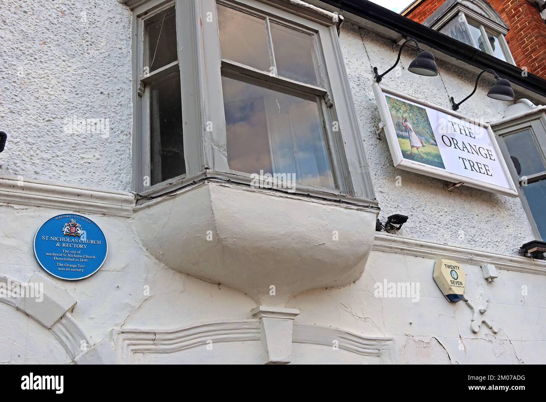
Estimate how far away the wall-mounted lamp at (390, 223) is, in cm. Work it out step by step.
Opposite edges: (376, 221), (406, 221)
True span ≈ 27.5 cm
Span in pixels = 406 − 376 = 30 px
Focal length ≈ 510 px
Depth = focal length × true span ÷ span in pixels = 510 × 27.5 ÷ 30 = 467.5 cm
